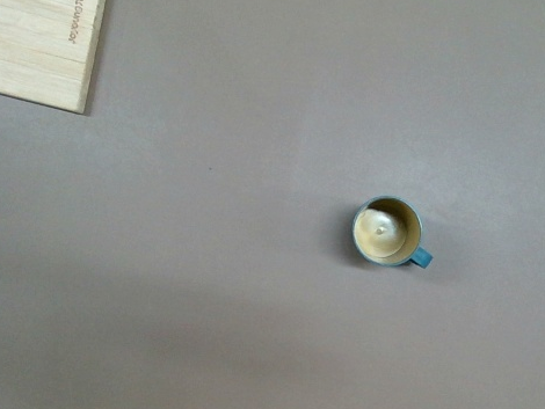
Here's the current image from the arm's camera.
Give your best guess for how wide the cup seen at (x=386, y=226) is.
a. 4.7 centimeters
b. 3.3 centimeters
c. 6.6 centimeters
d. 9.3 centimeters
d. 9.3 centimeters
